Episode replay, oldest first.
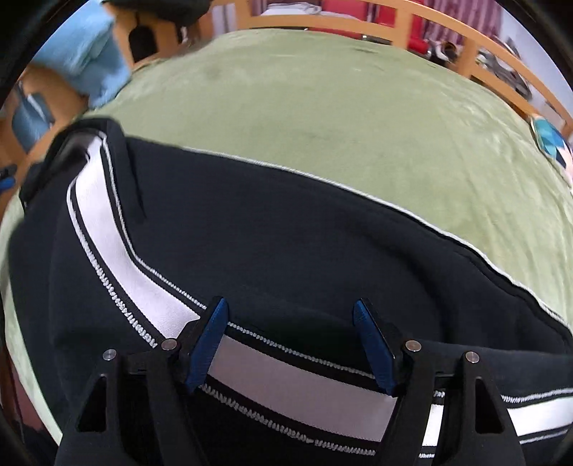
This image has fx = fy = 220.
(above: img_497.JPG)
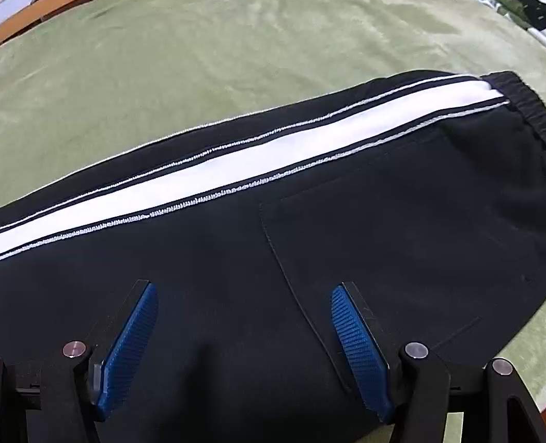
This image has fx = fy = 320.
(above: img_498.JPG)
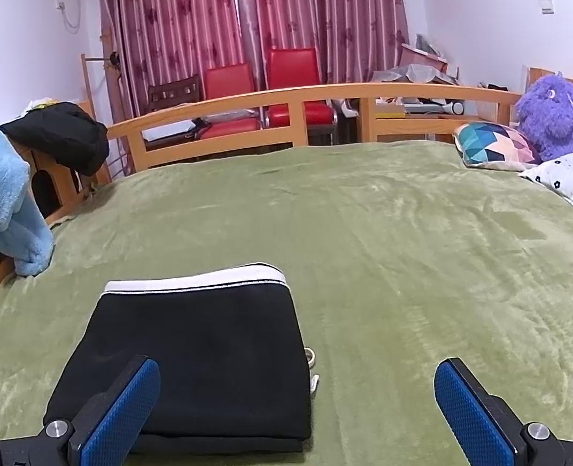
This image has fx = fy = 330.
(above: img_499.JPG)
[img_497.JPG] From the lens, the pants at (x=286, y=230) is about 5.3 inches away.
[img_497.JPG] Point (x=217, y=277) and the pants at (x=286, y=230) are 2.0 inches apart.
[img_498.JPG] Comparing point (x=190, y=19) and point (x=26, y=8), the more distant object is point (x=26, y=8).
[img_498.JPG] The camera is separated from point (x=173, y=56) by 16.0 inches.
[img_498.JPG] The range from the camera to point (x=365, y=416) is 6.1 inches.
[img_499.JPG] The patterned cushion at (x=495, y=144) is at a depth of 38.2 inches.
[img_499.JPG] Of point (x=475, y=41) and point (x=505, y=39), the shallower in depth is point (x=505, y=39).
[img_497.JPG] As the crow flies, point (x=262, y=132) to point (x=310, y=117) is 2.3 inches.
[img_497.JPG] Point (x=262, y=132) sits 8.0 inches from the camera.
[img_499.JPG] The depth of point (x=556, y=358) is 12.1 inches.
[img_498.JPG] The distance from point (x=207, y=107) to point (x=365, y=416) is 12.6 inches.
